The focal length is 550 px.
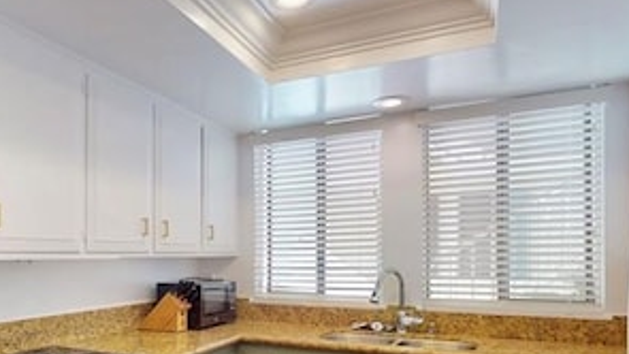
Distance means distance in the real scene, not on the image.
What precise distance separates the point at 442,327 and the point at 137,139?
2.04 metres

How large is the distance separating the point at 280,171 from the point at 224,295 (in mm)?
933

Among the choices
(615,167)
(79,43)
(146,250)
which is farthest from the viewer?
(615,167)

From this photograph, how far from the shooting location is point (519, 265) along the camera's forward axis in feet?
10.8

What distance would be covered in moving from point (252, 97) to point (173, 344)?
1.37 meters

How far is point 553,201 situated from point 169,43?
2.22 meters

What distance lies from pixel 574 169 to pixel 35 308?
287 centimetres

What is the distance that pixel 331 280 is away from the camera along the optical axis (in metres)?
3.63

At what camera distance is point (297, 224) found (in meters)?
3.76

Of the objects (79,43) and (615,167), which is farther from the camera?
(615,167)

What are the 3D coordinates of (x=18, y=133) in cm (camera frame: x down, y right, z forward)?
(-17, -111, 193)

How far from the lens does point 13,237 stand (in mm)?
1860

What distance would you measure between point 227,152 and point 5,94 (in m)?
1.94

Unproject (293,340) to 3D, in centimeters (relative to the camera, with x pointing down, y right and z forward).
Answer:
(90, -13, 298)

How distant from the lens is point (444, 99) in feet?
11.0

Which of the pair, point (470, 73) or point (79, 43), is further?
point (470, 73)

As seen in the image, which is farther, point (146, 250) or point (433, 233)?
point (433, 233)

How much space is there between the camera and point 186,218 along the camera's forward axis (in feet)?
10.3

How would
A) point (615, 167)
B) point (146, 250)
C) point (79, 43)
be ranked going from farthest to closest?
point (615, 167)
point (146, 250)
point (79, 43)

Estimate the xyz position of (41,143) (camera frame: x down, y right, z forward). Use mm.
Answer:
(-137, -1077, 2043)

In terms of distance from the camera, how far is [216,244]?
3.50m

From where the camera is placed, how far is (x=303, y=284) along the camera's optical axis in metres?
3.68

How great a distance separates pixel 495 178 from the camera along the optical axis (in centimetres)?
340
